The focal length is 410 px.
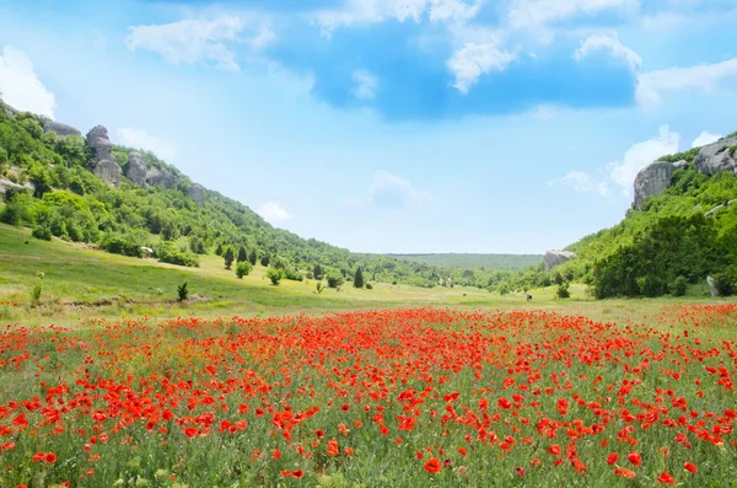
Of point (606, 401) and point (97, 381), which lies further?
point (97, 381)

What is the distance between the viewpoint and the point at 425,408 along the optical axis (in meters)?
6.23

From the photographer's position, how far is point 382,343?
38.7 ft

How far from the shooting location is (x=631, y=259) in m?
51.1

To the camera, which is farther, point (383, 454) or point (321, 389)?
point (321, 389)

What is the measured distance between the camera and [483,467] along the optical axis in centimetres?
448

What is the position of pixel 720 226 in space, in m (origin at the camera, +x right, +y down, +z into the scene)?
(46.49, -2.27, 54.28)

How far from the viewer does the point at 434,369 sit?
8.66 metres

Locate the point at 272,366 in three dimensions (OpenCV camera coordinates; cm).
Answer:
(-215, 274, 917)

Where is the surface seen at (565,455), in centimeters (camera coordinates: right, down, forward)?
(233, 250, 486)

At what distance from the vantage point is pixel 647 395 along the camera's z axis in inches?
276

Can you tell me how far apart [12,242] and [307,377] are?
8148cm

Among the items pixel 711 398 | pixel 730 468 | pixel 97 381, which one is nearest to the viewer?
pixel 730 468

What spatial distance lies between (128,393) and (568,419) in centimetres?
650

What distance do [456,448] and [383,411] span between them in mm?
1739

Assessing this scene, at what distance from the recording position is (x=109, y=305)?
108 ft

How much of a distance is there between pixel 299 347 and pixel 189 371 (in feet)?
8.52

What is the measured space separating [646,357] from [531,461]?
6728mm

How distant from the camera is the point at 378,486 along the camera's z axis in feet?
13.0

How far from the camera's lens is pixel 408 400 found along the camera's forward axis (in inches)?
243

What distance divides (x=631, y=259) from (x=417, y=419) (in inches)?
2189

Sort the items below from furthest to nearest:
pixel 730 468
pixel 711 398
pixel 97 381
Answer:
pixel 97 381
pixel 711 398
pixel 730 468
